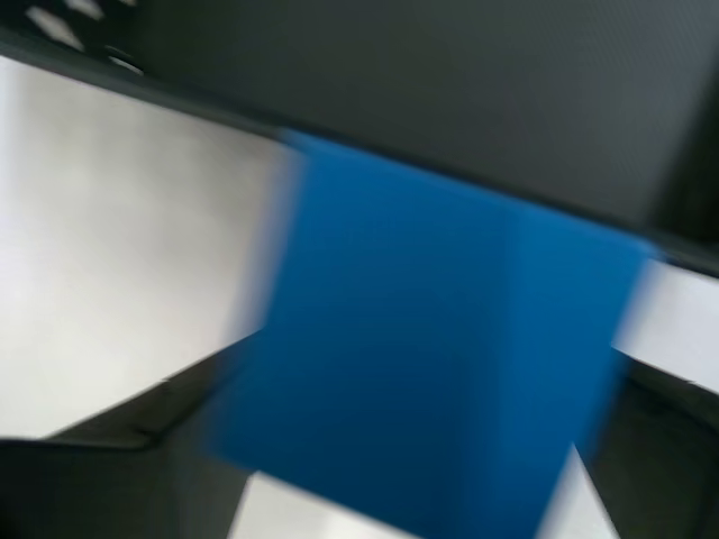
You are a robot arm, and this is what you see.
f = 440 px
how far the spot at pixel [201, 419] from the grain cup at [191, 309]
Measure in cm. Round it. I can't spot any grain cup.
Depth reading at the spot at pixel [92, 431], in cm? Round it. 6 centimetres.
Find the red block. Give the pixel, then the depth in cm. I don't see a red block.
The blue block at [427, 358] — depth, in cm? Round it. 6 centimetres.
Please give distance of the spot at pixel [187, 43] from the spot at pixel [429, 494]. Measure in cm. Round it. 15 centimetres.
